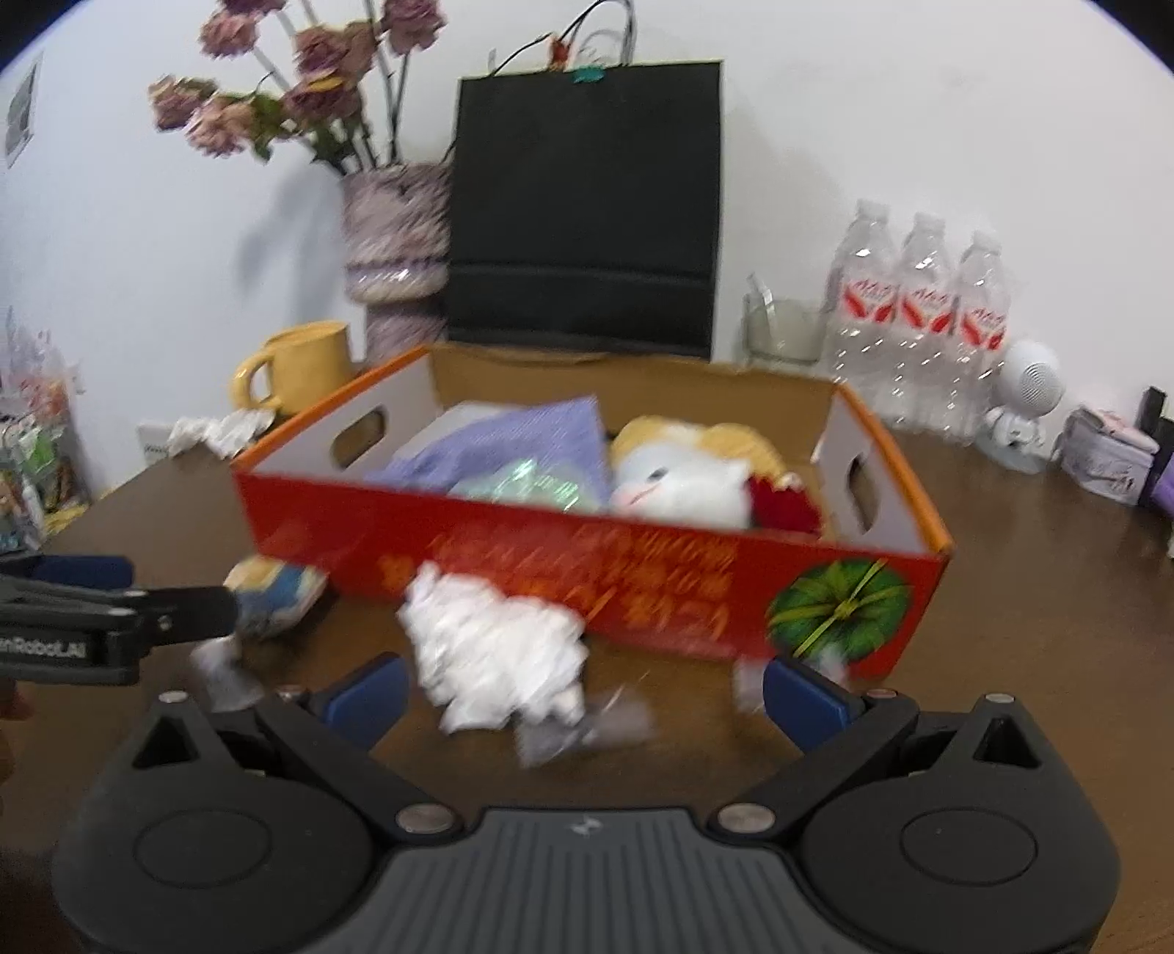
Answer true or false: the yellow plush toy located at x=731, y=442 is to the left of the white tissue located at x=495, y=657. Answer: false
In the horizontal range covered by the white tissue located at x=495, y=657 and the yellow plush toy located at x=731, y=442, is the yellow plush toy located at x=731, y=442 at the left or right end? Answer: right
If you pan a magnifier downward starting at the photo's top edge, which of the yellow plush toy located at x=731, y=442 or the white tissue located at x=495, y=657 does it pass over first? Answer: the yellow plush toy
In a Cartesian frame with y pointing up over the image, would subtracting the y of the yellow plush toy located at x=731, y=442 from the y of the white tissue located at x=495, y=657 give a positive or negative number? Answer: negative
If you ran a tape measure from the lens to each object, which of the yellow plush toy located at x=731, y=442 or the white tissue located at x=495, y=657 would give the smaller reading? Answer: the white tissue
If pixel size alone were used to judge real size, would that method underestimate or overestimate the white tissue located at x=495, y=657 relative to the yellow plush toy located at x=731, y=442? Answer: overestimate
